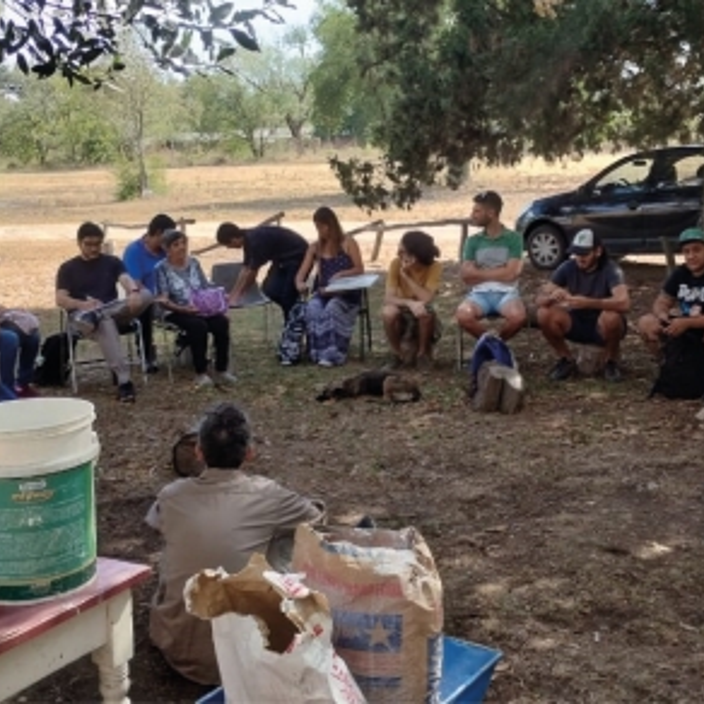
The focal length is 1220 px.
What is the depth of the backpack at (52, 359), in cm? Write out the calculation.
Edge pixels: (54, 333), (51, 386)
Actual size ≈ 34.2 cm
Apparent size = √((54 − 51)² + (386 − 333)²) = 53 px
Depth = focal length × actual size ÷ apparent size = 1220 × 34.2 ÷ 53 = 787.2 cm
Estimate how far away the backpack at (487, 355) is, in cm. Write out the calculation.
Edge pixels: (493, 331), (469, 396)
Actual size ≈ 40.7 cm
Apparent size = √((493 − 469)² + (396 − 331)²) = 69 px
Depth = focal length × actual size ÷ apparent size = 1220 × 40.7 ÷ 69 = 719.6 cm
